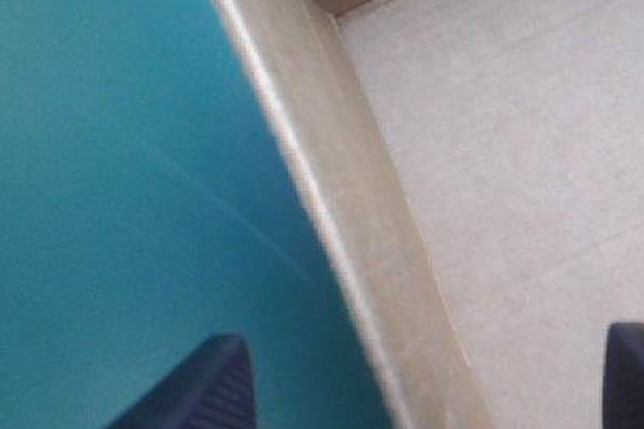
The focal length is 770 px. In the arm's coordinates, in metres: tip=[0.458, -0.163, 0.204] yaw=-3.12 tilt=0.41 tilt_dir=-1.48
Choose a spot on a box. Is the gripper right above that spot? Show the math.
Box: pixel (578, 86)
Spot straight below the gripper: (436, 301)
Error right in the image ≈ 0.046 m
Error up in the image ≈ 0.066 m
Image right, in the arm's axes = (cos(yaw), sin(yaw)) = (cos(-3.12), sin(-3.12)) = (-1.000, -0.022)
Image up, in the arm's axes = (-sin(yaw), cos(yaw)) = (0.022, -1.000)
Move = error right × image right + error up × image up = 0.046 × (-1.000, -0.022) + 0.066 × (0.022, -1.000) = (-0.045, -0.067) m
Target = tip + move = (0.458, -0.163) + (-0.045, -0.067) = (0.413, -0.230) m
Distance to move = √((-0.045)² + (-0.067)²) = 0.081 m
Lined up (within 0.02 m)? 0.081 ≥ 0.02, so no
